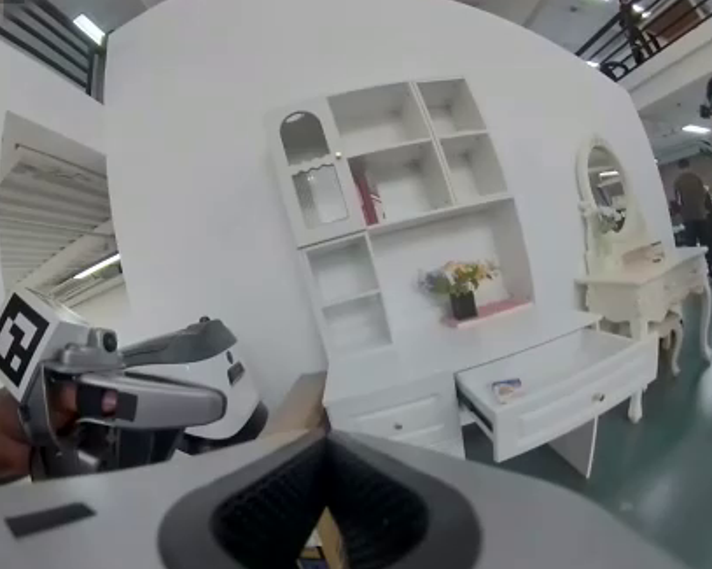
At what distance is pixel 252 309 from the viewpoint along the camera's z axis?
130.3cm

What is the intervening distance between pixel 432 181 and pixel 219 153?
1.130 metres

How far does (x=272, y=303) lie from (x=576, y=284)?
177.9 cm

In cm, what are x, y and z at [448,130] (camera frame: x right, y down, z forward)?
(51.0, -84.3, 132.7)

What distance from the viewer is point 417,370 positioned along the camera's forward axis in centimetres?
80.6

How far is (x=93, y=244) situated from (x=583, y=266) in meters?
4.975

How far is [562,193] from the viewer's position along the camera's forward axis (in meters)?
1.368

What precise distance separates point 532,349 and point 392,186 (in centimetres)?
97.5

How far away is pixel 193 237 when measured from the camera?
128.9 cm

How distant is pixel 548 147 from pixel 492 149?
24.98 inches

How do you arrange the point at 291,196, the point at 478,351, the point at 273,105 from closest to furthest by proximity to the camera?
1. the point at 478,351
2. the point at 291,196
3. the point at 273,105

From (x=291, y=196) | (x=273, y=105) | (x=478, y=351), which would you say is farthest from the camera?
(x=273, y=105)

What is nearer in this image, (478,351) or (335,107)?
(478,351)

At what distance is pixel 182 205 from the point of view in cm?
128.4

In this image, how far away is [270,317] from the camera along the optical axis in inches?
51.39

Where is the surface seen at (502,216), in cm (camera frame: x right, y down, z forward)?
(72.4, -34.3, 122.0)

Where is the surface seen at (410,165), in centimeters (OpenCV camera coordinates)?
(28.4, -61.8, 132.1)

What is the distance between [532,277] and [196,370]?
143.6 centimetres

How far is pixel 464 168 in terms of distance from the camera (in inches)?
52.61

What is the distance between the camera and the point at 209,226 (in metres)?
1.289

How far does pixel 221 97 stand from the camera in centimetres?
127.5

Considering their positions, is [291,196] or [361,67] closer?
[291,196]

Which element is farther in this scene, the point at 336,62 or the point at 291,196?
the point at 336,62
